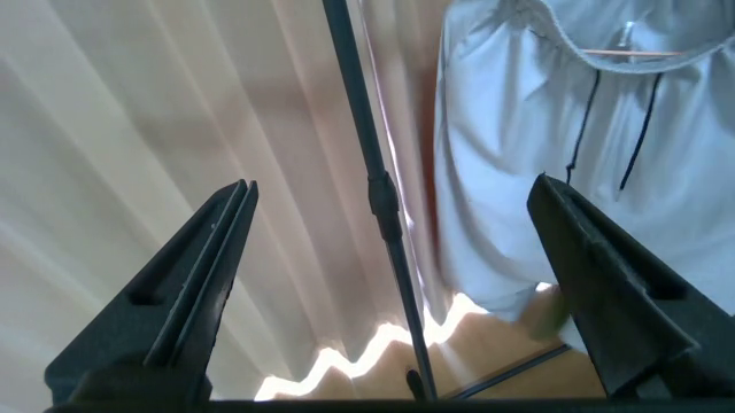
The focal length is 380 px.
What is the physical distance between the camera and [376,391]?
107.2 cm

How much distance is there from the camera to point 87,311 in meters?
0.720
